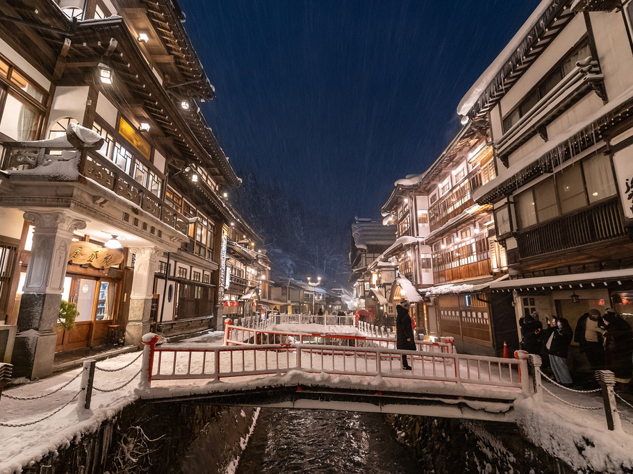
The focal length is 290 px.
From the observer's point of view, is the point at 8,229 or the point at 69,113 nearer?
the point at 8,229

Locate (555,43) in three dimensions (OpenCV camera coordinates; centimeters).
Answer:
(922, -744, 1066)

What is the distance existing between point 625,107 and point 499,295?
8.75 metres

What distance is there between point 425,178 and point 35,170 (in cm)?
2278

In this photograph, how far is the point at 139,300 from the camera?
1296 cm

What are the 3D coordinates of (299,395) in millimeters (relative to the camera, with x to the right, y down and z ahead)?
(-438, 4432, 8016)

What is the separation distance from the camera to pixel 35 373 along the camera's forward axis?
8037 mm

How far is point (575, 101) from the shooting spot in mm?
9592

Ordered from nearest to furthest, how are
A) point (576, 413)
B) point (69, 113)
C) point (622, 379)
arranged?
1. point (576, 413)
2. point (622, 379)
3. point (69, 113)

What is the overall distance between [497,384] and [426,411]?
6.67ft

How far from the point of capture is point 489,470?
7.07m

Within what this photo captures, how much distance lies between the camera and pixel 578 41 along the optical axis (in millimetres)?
9469

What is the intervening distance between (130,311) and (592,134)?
60.1 feet

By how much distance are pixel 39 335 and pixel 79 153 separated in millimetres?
5190

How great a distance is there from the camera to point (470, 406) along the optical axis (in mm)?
7307

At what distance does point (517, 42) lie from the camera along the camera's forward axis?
12076 millimetres

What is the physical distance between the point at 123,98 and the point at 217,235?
1314 cm

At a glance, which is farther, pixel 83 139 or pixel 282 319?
pixel 282 319

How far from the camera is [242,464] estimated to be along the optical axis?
1017 centimetres

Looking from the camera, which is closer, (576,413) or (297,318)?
(576,413)

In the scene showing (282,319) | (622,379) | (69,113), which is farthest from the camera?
(282,319)

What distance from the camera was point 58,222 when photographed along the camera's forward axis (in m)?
8.59

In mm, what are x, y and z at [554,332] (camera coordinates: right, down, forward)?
(7406, 2963, 8609)
